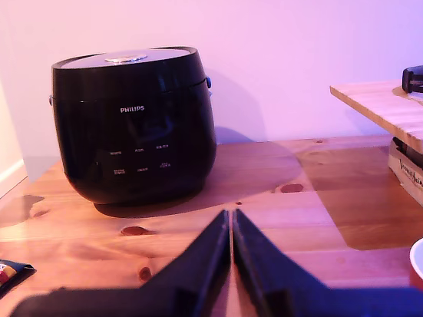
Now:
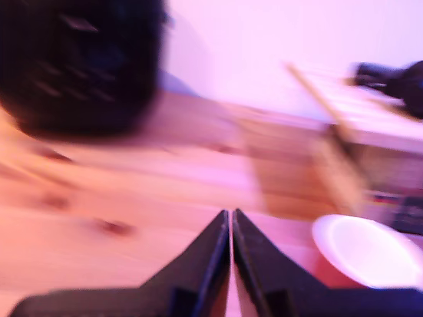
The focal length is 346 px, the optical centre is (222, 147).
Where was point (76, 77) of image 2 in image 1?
[136, 154]
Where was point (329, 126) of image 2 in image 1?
[392, 140]
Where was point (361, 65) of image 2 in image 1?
[408, 71]
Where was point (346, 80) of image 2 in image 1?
[399, 89]
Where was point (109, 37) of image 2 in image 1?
[156, 111]
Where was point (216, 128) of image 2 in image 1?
[276, 168]
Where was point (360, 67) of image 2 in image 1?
[408, 74]
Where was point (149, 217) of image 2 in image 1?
hidden
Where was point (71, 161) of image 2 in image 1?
[147, 231]
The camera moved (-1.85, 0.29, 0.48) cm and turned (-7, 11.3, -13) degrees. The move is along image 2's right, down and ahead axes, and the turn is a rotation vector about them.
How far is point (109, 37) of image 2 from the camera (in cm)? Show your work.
Match in image 1: (156, 111)
Lens distortion: small
Corrected for the turn = (156, 111) rotated by (7, -11.3, 13) degrees = (95, 41)
Shift in x = 95 − 109 = -14 px
Pixels from centre = 95 − 222 = -127 px
Depth = (focal length × move right − pixels from centre × move ahead) / shift = (346 × (-1.85) − (-127) × 0.48) / (-14) = (-640.1 − (-60.96)) / (-14) = -579.14 / (-14) = 41.4 cm
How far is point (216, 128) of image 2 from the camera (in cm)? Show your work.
Match in image 1: (276, 168)
Lens distortion: small
Corrected for the turn = (276, 168) rotated by (7, -11.3, 13) degrees = (207, 130)
Shift in x = 207 − 216 = -9 px, too small to triangulate
Depth by eye ≈ 63.6 cm
